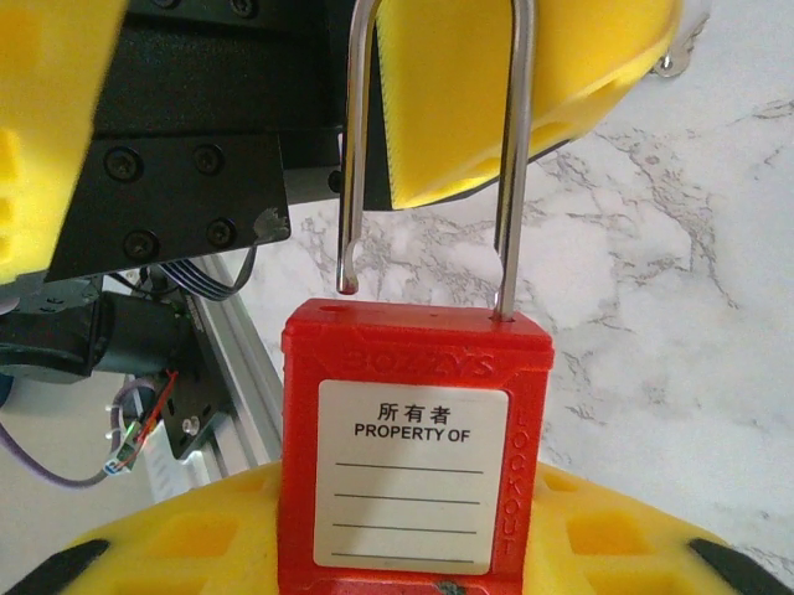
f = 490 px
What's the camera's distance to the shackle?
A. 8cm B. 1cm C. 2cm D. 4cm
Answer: A. 8cm
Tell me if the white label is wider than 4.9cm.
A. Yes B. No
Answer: B. No
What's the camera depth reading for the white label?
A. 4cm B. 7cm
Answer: B. 7cm
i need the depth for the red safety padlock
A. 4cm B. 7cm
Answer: B. 7cm
